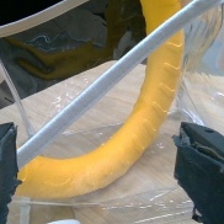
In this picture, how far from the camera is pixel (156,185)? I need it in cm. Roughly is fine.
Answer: Approximately 30 cm.
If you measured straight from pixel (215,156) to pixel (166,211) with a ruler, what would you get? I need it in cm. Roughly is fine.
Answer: Approximately 20 cm.
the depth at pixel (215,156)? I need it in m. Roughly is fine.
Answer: Approximately 0.09 m.
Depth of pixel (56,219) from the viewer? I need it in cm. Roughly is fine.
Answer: Approximately 26 cm.
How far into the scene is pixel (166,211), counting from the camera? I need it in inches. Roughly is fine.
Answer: Approximately 10 in.
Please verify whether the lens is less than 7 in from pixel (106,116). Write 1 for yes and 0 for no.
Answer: 0
